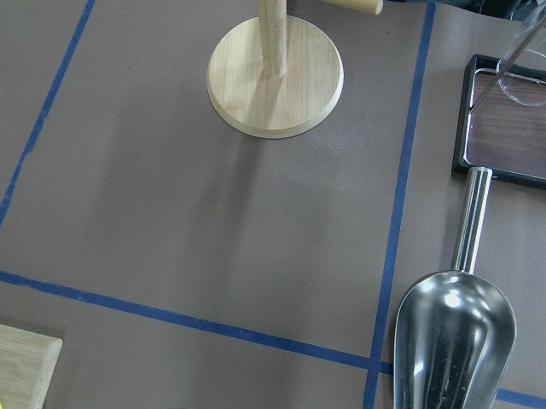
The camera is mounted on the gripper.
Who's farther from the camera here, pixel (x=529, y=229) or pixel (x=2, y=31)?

It would be pixel (x=2, y=31).

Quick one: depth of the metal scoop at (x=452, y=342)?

Around 33.8 cm.

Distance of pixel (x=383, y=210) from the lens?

The depth is 39.7 cm.

